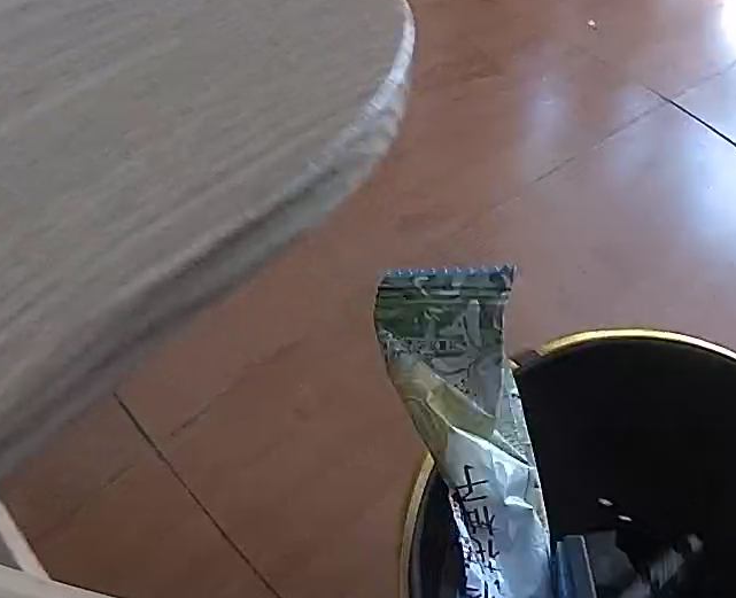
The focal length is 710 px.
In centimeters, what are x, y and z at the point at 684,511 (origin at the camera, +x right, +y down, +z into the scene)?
(20.7, 13.9, 41.6)

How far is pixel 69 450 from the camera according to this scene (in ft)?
1.917

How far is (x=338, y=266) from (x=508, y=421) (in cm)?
59.9

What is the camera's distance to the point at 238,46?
0.561ft

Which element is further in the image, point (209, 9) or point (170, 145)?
point (209, 9)

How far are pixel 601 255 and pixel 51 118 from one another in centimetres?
65.0

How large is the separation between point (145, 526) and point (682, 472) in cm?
41.7

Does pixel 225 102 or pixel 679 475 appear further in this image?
pixel 679 475

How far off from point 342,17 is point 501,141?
688mm

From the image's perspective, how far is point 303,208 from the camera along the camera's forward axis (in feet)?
0.465

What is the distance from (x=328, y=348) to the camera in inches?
25.52

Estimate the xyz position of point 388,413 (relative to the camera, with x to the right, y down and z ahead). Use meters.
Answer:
(0.017, 0.099, 0.605)

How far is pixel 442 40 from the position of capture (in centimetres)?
98.7

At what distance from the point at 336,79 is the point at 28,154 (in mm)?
74

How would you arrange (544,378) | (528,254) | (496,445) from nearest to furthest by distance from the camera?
(496,445)
(544,378)
(528,254)

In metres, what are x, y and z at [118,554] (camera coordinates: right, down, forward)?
(-0.211, 0.199, 0.526)

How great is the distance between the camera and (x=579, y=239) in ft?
2.411

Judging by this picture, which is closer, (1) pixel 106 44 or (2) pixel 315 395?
(1) pixel 106 44

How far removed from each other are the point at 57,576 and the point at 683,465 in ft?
1.603

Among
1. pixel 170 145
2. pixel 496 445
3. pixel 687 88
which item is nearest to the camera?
pixel 496 445

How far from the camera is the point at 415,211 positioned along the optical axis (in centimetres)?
75.9

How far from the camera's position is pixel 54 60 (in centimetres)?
17.3

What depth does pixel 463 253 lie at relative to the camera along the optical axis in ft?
2.364
